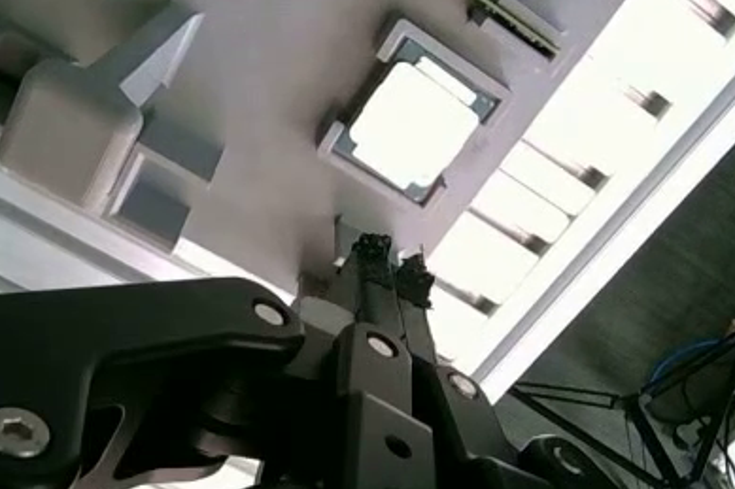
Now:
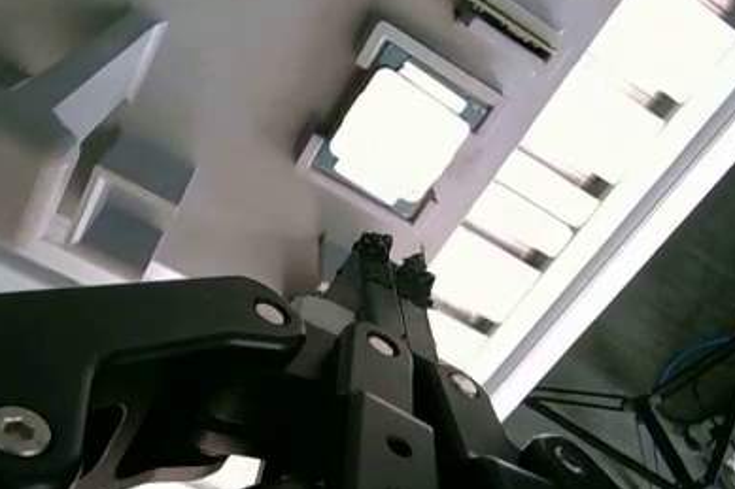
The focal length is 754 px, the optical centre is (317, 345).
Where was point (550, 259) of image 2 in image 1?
[548, 245]
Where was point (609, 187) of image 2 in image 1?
[604, 179]
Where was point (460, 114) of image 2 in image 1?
[470, 106]
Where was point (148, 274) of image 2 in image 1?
[175, 251]
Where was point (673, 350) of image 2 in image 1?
[664, 351]
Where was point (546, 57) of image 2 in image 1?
[551, 56]
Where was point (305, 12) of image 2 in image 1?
[331, 8]
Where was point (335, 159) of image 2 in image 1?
[354, 144]
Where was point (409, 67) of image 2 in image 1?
[425, 61]
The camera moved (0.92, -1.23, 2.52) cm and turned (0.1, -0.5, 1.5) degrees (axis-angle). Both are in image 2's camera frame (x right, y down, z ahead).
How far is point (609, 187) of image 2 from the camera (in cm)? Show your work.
Match in image 1: (604, 179)
Lens distortion: small
With the camera's turn undone = (604, 179) rotated by (-0.1, 0.5, -1.5) degrees = (607, 172)
Shift in y = 172 - 187 = -15 px
Pixels from centre = 172 - 345 = -173 px
Depth = (focal length * move down - pixels from centre * move ahead) / shift = (754 * (-1.23) - (-173) * 2.52) / (-15) = (-927.42 - (-435.96)) / (-15) = -491.46 / (-15) = 32.8 cm
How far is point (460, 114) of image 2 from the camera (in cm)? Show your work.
Match in image 1: (470, 106)
Lens distortion: small
With the camera's turn undone = (470, 106) rotated by (-0.1, 0.5, -1.5) degrees = (470, 103)
Shift in y = 103 - 114 = -11 px
Pixels from centre = 103 - 345 = -242 px
Depth = (focal length * move down - pixels from centre * move ahead) / shift = (754 * (-1.23) - (-242) * 2.52) / (-11) = (-927.42 - (-609.84)) / (-11) = -317.58 / (-11) = 28.9 cm
